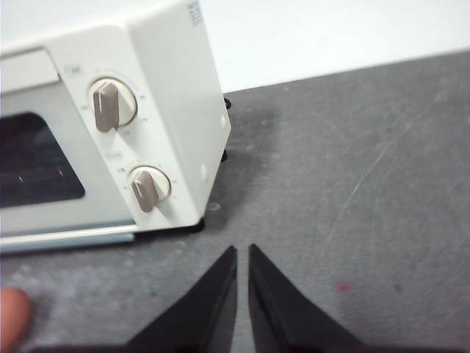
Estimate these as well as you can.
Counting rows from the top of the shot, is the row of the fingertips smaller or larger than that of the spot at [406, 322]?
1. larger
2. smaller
2
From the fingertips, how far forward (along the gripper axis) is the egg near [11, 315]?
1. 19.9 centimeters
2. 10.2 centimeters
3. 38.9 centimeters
2
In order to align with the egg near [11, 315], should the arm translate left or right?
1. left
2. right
1
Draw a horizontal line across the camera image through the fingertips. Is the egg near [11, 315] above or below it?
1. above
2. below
2
